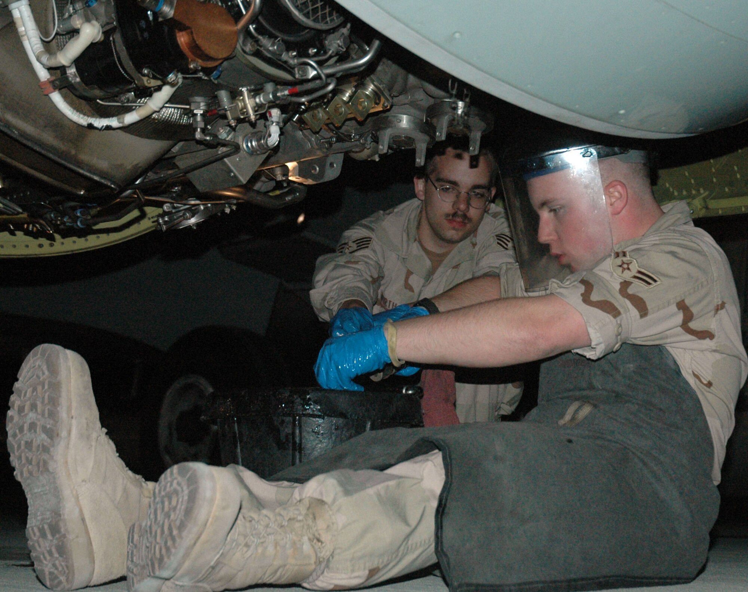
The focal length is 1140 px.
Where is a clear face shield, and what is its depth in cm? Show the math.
Position in the image: (558, 212)
Edges: (546, 287), (565, 149)
Size in pixels = √((565 - 546)² + (287 - 149)²) = 139 px
Real size ≈ 28.5 cm
Distance = focal length × real size / size in pixels = 1140 × 28.5 / 139 = 233.7 cm
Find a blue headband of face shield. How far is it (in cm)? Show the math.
Position in the image: (583, 152)
Edges: (522, 167), (643, 151)
Size in pixels = √((643 - 522)² + (167 - 151)²) = 122 px
Real size ≈ 24.9 cm
Distance = focal length × real size / size in pixels = 1140 × 24.9 / 122 = 232.7 cm
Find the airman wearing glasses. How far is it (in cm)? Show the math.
Position in the image: (427, 271)
Edges: (429, 150), (431, 424)
Size in pixels = √((431 - 429)² + (424 - 150)²) = 274 px
Real size ≈ 77.6 cm
Distance = focal length × real size / size in pixels = 1140 × 77.6 / 274 = 322.9 cm
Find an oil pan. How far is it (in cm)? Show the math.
Position in the image: (302, 422)
Edges: (218, 434), (419, 405)
Size in pixels = √((419 - 218)² + (434 - 405)²) = 203 px
Real size ≈ 43.1 cm
Distance = focal length × real size / size in pixels = 1140 × 43.1 / 203 = 242.0 cm
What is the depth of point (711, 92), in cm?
194.2
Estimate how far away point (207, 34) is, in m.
1.953
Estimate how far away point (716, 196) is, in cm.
294.4
